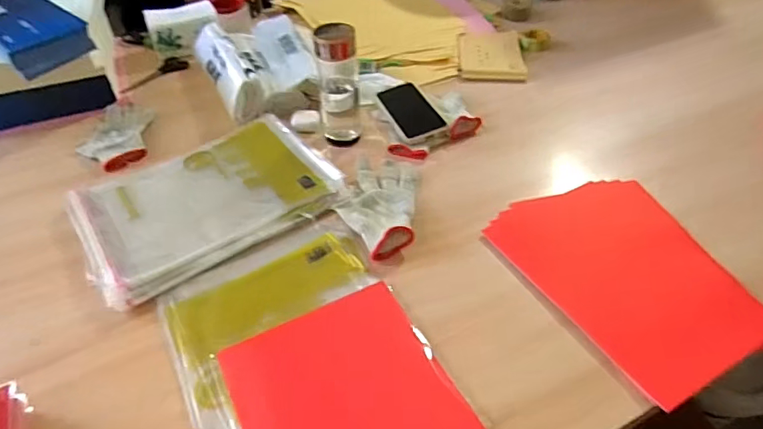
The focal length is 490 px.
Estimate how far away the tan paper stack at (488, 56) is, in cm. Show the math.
Edges: (458, 58), (523, 58)
Real size across the line of sight ≈ 14.1 cm
Size in the image = 523 - 458 = 65 px
Depth = focal length · real size / size in the image = 490 · 14.1 / 65 = 106.3 cm
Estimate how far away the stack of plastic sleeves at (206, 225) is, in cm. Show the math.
Edges: (87, 270), (341, 172)
Real size across the line of sight ≈ 40.3 cm
Size in the image = √((341 - 87)² + (270 - 172)²) = 272 px
Depth = focal length · real size / size in the image = 490 · 40.3 / 272 = 72.6 cm
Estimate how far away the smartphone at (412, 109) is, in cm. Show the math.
Edges: (394, 86), (429, 137)
Real size across the line of sight ≈ 11.1 cm
Size in the image = √((429 - 394)² + (137 - 86)²) = 62 px
Depth = focal length · real size / size in the image = 490 · 11.1 / 62 = 87.7 cm
